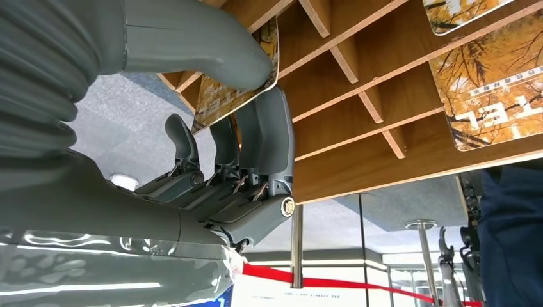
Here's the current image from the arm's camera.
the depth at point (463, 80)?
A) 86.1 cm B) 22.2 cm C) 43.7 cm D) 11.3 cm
D
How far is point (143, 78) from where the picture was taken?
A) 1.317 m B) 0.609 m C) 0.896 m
A
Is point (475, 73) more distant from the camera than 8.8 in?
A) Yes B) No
B
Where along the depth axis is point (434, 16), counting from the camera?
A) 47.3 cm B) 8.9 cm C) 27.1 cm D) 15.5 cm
B
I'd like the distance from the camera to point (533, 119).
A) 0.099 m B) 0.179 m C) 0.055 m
A
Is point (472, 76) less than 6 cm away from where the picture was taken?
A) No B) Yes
A
